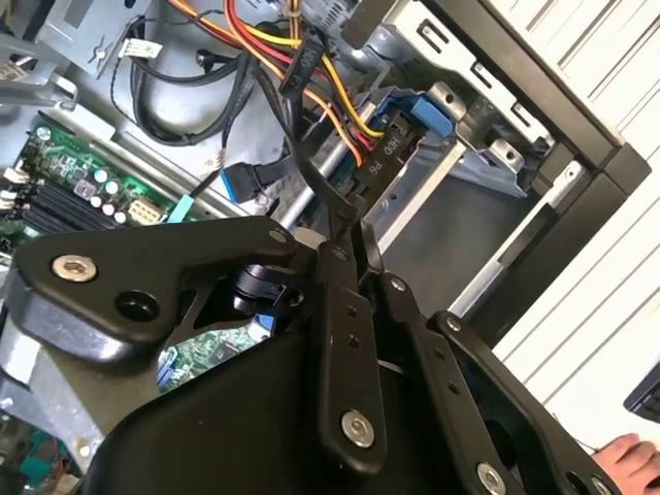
Give the pixel coordinates of a black power plug. It may not be in the frame, in which case answer 'missing'.
x=380, y=156
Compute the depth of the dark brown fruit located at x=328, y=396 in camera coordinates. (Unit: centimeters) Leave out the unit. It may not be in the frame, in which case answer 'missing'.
missing
